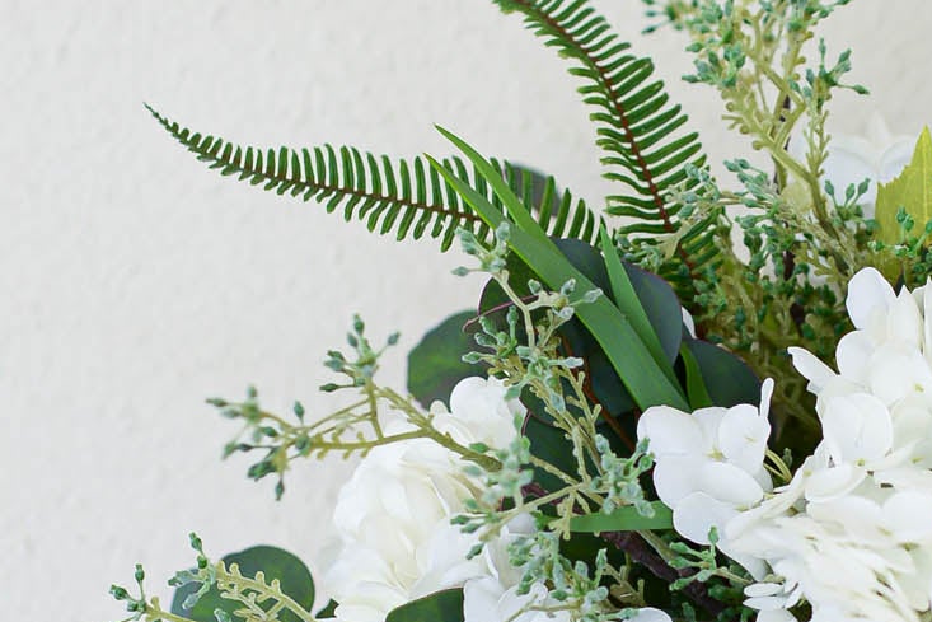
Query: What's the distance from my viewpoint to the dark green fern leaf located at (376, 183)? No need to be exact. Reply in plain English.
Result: I'd say 80 centimetres.
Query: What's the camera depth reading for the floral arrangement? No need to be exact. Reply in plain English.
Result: Roughly 70 centimetres.
